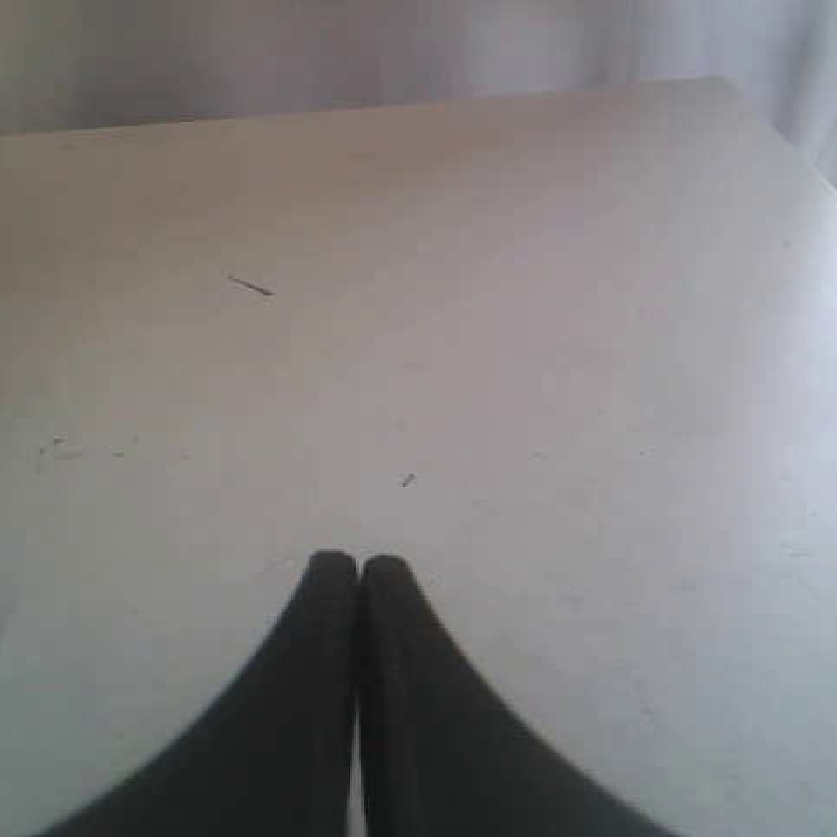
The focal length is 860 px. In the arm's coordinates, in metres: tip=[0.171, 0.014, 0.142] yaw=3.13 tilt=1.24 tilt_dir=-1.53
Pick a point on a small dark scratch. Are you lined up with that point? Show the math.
Small dark scratch: at (257, 288)
Going straight down, the gripper lands: below the image
Offset right in the image: about -0.073 m
Offset up in the image: about 0.313 m
Image right, in the arm's axes = (cos(yaw), sin(yaw)) = (cos(3.13), sin(3.13)) = (-1.000, 0.012)
Image up, in the arm's axes = (-sin(yaw), cos(yaw)) = (-0.012, -1.000)
Move = offset right * image right + offset up * image up = -0.073 * (-1.000, 0.012) + 0.313 * (-0.012, -1.000) = (0.069, -0.314) m
New position = tip + move = (0.171, 0.014) + (0.069, -0.314) = (0.240, -0.300) m
Length of the move = sqrt(0.069^2 + (-0.314)^2) = 0.321 m
Lined up (within 0.02 m)? 0.321 >= 0.02, so no
